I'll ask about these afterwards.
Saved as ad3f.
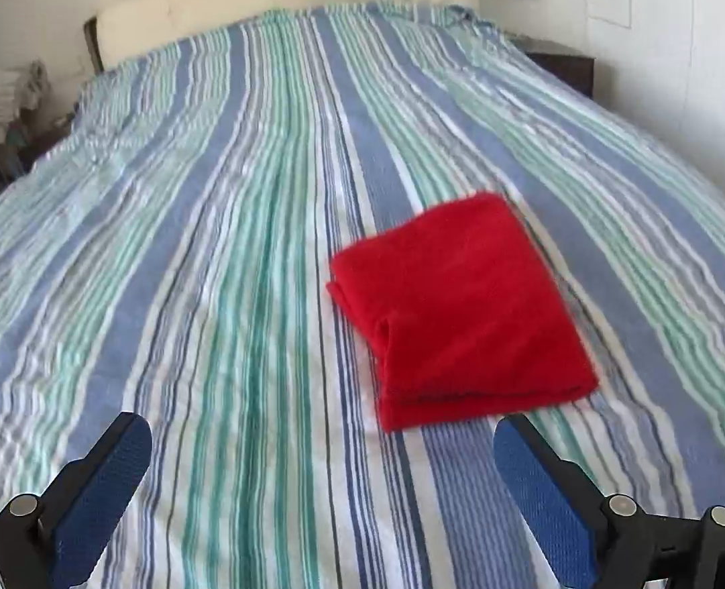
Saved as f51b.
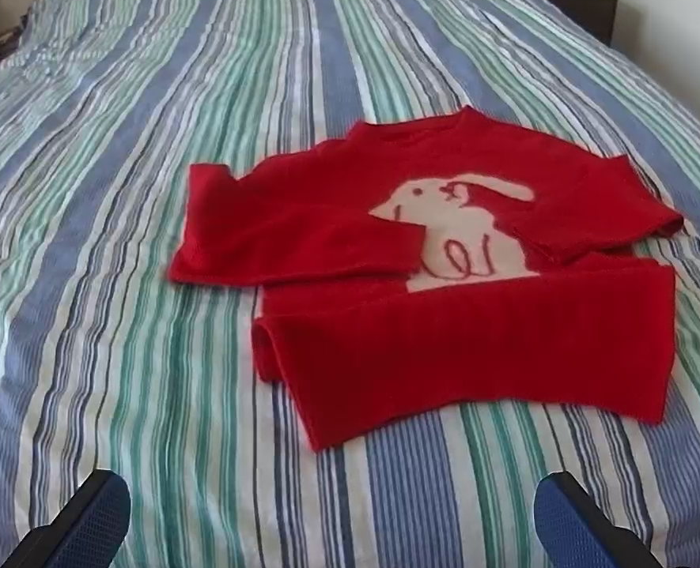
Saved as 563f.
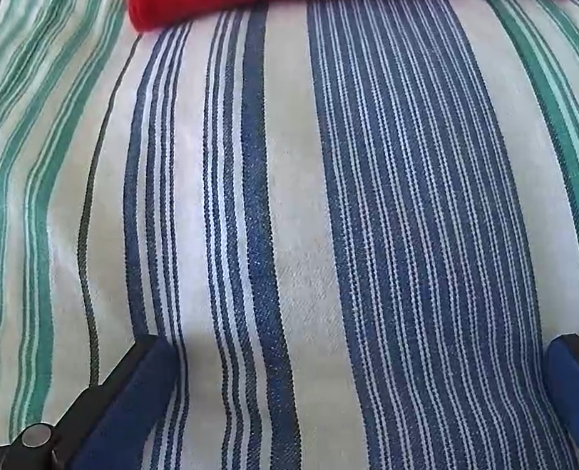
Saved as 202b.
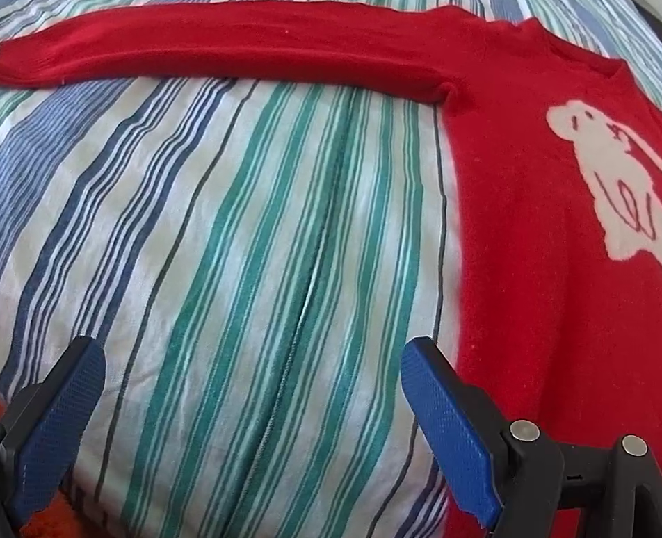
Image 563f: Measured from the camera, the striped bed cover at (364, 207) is 10.4 cm away.
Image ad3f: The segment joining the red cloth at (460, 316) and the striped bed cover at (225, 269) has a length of 28.2 cm.
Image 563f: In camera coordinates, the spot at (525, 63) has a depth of 11.5 cm.
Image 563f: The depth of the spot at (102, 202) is 11.8 cm.
